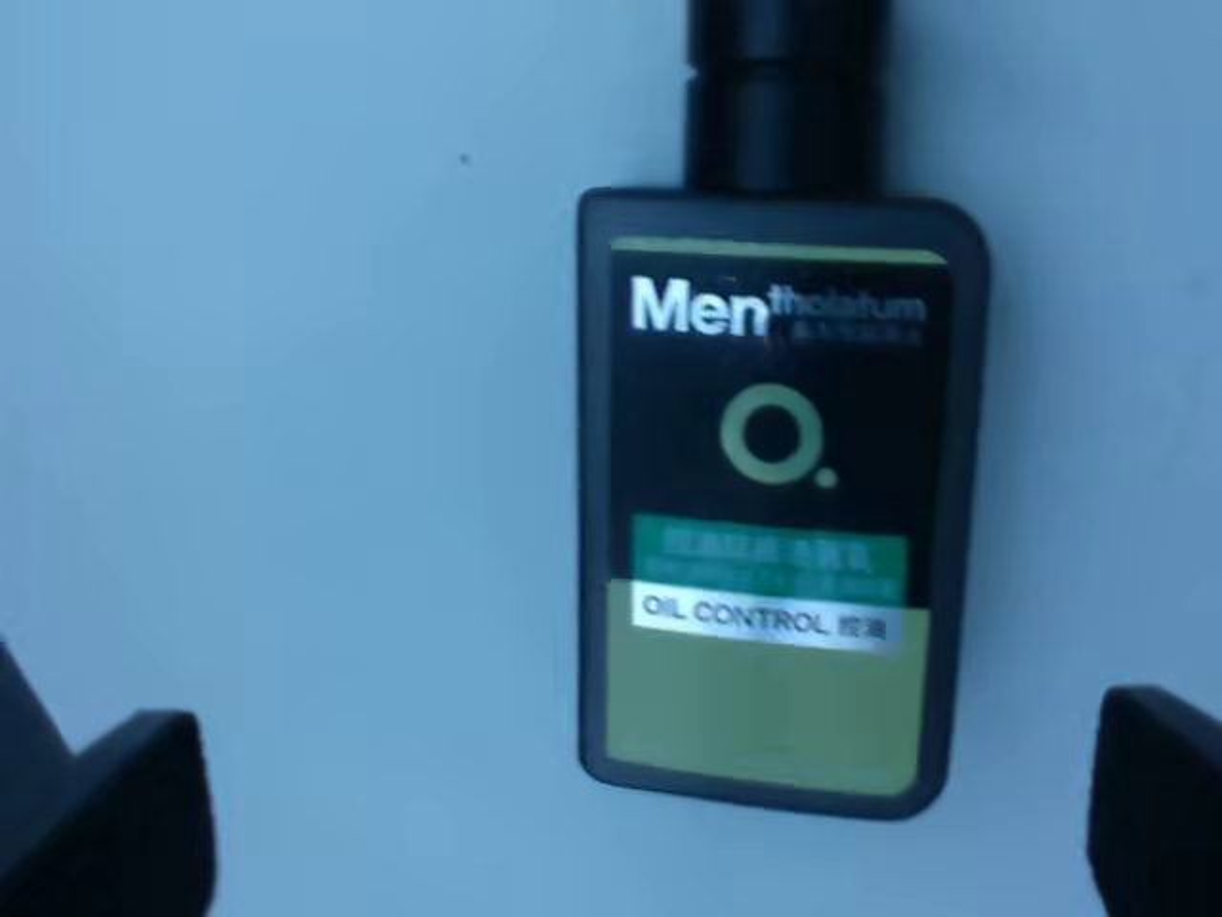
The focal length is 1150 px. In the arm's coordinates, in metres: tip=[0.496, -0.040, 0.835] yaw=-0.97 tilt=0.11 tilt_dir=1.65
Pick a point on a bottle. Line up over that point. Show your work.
Bottle: pixel (776, 497)
Going straight down, the gripper lands at: (674, 525)
Gap right in the image ≈ 0.015 m
Gap up in the image ≈ 0.006 m
Image right, in the arm's axes = (cos(yaw), sin(yaw)) = (cos(-0.97), sin(-0.97)) = (0.565, -0.825)
Image up, in the arm's axes = (-sin(yaw), cos(yaw)) = (0.825, 0.565)
Move = gap right * image right + gap up * image up = 0.015 * (0.565, -0.825) + 0.006 * (0.825, 0.565) = (0.013, -0.009) m
Goal = tip + move = (0.496, -0.040) + (0.013, -0.009) = (0.509, -0.049) m
Distance to move = sqrt(0.013^2 + (-0.009)^2) = 0.016 m
Already lined up (within 0.02 m)? 0.016 < 0.02, so yes
